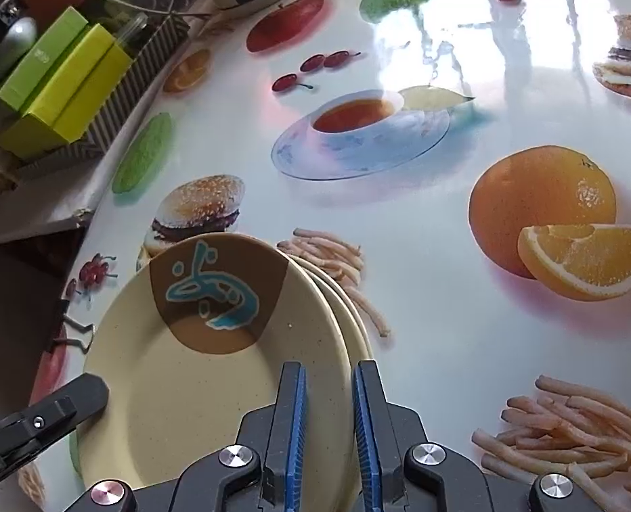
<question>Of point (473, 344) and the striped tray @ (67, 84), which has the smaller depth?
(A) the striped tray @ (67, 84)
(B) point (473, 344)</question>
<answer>B</answer>
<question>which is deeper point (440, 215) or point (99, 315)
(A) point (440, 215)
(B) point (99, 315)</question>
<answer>B</answer>
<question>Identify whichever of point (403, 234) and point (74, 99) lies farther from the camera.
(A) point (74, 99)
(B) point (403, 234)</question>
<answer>A</answer>
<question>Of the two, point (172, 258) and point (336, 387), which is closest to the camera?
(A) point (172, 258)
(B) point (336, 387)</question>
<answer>B</answer>
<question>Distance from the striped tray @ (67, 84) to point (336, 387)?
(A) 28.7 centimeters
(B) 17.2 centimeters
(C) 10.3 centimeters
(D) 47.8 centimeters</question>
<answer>D</answer>
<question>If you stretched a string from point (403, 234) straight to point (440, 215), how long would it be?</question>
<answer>1.9 centimeters</answer>
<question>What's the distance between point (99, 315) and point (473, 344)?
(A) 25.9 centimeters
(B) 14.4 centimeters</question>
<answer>A</answer>
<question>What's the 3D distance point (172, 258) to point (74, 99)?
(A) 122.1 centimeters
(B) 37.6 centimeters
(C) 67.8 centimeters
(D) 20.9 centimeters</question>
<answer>B</answer>
